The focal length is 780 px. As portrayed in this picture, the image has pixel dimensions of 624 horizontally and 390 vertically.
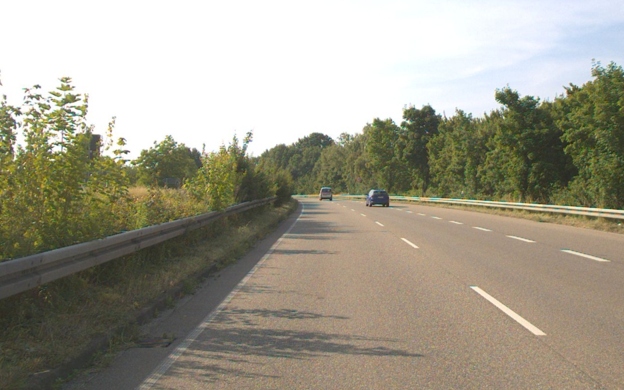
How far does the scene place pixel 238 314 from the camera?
385 inches

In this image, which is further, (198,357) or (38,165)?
(38,165)

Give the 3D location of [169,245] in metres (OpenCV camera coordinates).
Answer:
(-2.51, 0.85, 14.09)

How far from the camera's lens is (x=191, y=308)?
1039cm

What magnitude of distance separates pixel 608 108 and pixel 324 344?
29.3 m

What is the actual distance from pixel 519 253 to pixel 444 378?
509 inches

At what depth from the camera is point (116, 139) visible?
978 cm

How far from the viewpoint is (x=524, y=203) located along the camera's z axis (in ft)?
162

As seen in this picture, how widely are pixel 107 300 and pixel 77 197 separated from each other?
124 cm

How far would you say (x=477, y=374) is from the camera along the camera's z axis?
654 cm

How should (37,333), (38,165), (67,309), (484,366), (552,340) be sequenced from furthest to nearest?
(38,165)
(67,309)
(552,340)
(37,333)
(484,366)

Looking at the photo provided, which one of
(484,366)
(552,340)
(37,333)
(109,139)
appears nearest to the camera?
(484,366)

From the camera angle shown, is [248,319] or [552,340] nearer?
[552,340]

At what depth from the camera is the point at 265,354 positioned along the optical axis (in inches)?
298

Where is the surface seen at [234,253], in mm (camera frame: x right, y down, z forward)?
(-1667, 1206, 17034)

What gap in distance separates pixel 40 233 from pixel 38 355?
2508mm

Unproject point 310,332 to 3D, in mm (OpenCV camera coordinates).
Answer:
(-17, 1419, 8553)

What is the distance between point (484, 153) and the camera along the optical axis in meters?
61.6

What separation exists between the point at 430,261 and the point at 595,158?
22.1m

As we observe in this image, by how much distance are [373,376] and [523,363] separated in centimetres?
145

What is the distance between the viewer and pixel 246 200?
29.1 m

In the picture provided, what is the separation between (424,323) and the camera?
910 centimetres

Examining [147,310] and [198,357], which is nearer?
[198,357]
